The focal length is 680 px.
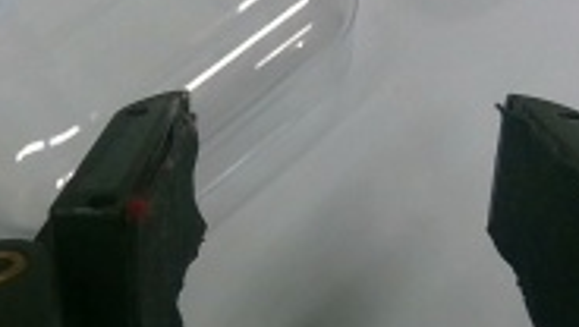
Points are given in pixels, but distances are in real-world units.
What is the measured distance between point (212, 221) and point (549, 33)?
0.094 meters

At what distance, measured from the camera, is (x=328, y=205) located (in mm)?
150

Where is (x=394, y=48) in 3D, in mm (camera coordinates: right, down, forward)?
(26, -28, 164)

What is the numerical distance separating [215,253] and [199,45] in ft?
0.168

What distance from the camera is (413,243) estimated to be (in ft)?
0.482

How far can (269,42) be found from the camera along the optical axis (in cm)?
16.5

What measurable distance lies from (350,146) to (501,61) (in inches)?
1.71

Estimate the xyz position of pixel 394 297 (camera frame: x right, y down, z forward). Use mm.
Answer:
(22, 27, 143)

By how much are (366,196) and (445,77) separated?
36mm

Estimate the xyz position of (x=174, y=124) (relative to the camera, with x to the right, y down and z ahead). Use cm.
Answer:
(-1.6, -0.6, 9.4)

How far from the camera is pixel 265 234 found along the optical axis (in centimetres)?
14.7

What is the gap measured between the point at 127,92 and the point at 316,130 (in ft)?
0.148

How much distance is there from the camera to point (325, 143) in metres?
0.155

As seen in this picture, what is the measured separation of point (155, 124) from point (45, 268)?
2.9 centimetres

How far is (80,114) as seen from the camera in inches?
6.18

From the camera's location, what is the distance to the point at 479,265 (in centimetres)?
14.6

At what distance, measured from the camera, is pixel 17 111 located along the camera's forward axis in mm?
157

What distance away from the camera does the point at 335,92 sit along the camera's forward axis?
16.0 centimetres
